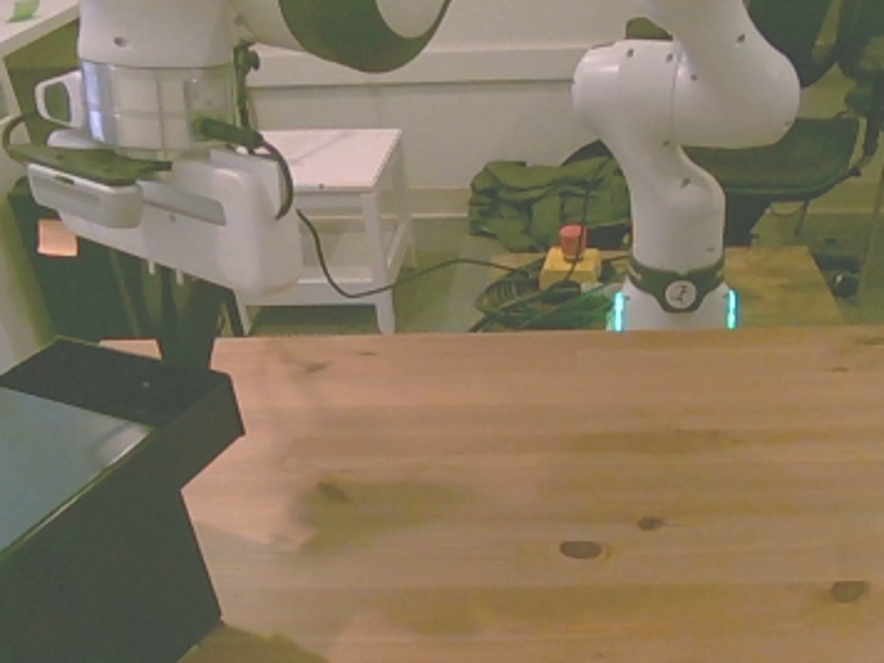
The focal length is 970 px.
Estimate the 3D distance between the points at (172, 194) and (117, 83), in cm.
7.1
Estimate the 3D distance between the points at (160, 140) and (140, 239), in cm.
8.2
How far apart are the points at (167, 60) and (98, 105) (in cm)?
5.1
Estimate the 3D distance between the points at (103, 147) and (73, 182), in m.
0.051
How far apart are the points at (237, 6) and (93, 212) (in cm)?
16.4
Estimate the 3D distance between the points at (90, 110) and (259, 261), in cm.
12.9
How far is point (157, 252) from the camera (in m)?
0.611
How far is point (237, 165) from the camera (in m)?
0.552
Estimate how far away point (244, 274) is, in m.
0.574
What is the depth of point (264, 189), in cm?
55.5
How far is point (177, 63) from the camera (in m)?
0.562
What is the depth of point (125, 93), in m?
0.545
